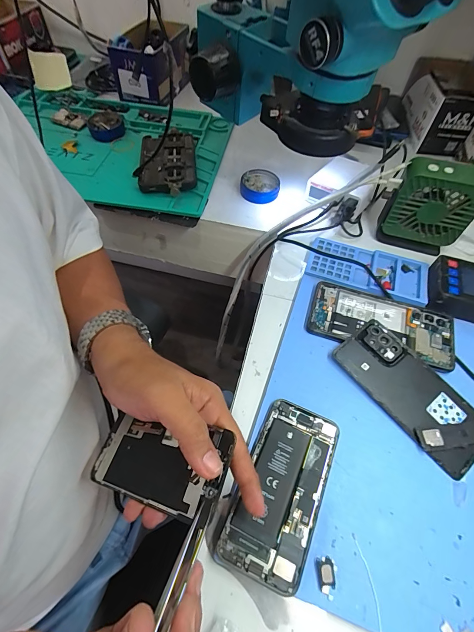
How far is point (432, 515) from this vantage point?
0.878ft

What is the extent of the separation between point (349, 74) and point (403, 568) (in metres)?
0.419

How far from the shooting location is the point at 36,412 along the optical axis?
24.4 cm

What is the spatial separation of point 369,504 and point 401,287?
0.251 metres

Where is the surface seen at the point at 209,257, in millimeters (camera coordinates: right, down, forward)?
(-45, -98, 527)

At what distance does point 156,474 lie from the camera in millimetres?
243

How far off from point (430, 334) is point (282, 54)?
338 mm

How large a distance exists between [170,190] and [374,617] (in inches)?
20.26

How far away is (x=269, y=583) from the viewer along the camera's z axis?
0.770ft

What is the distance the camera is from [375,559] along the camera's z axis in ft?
0.818

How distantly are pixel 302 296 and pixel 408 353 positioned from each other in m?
0.130

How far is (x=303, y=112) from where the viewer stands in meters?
0.347

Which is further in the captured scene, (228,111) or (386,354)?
(228,111)

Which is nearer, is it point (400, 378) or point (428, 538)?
point (428, 538)

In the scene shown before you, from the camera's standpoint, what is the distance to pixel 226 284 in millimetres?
1321

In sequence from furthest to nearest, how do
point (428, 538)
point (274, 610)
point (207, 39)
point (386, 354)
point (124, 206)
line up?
point (124, 206) → point (207, 39) → point (386, 354) → point (428, 538) → point (274, 610)

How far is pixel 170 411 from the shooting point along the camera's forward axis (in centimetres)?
20.5

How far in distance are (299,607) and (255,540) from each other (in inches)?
2.13

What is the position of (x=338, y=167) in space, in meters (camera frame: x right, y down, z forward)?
(0.155, -0.227, 0.484)

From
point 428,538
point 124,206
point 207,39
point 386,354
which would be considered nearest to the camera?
point 428,538

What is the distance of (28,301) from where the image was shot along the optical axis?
22.3cm

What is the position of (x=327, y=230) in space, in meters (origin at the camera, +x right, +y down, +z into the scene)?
(0.129, -0.122, 0.451)

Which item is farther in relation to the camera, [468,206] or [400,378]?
[468,206]
